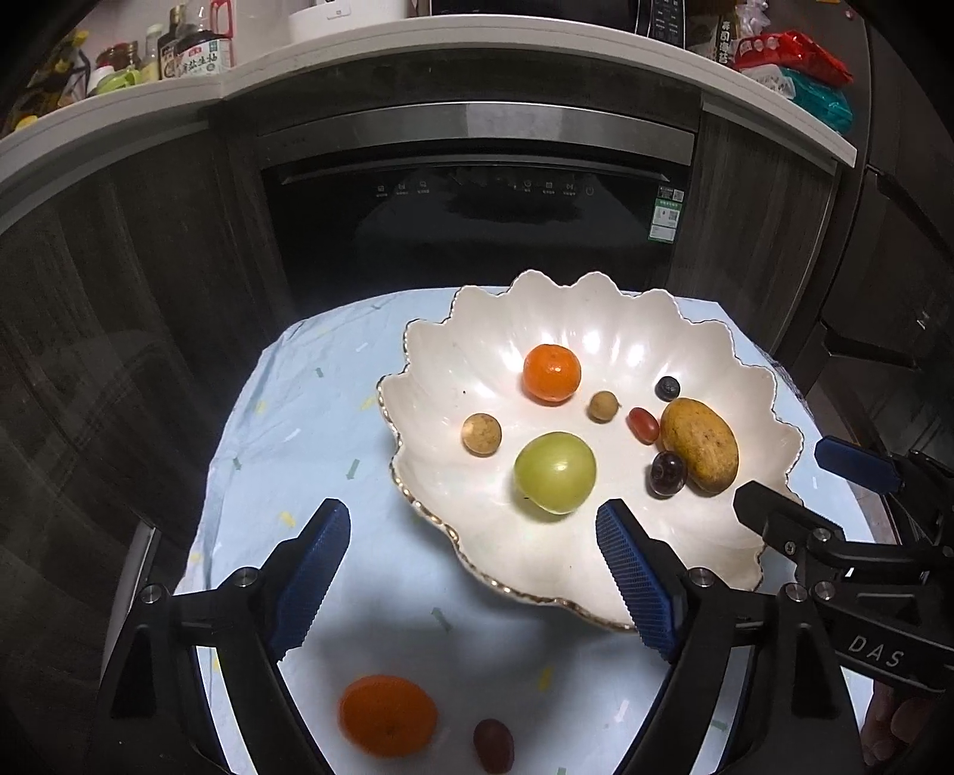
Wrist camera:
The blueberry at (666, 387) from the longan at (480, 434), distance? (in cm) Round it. around 16 centimeters
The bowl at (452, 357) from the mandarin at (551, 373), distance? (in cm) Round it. around 7 centimeters
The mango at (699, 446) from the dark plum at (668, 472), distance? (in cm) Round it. around 3 centimeters
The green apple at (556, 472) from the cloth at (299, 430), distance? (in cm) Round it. around 20 centimeters
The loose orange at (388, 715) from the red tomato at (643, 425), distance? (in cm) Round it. around 24 centimeters
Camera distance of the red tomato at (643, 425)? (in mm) around 248 millimeters
